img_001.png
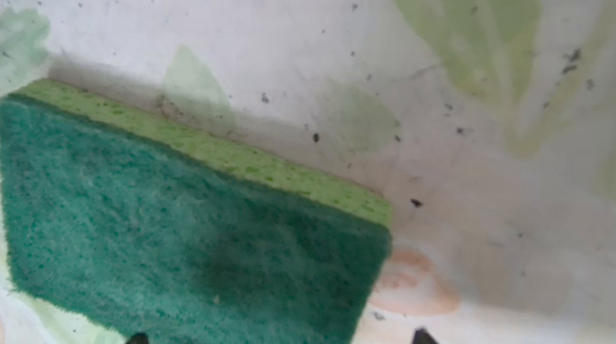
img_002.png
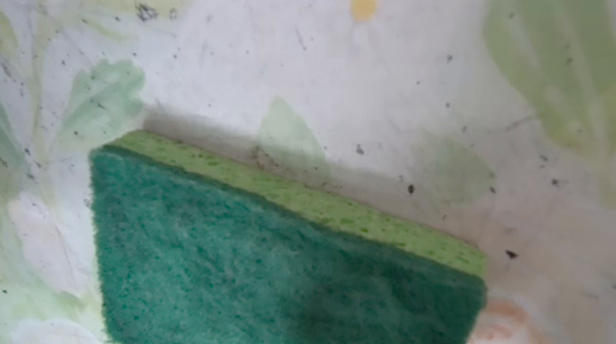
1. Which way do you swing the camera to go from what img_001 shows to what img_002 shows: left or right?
Left.
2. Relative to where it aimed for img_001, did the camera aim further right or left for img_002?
Left.
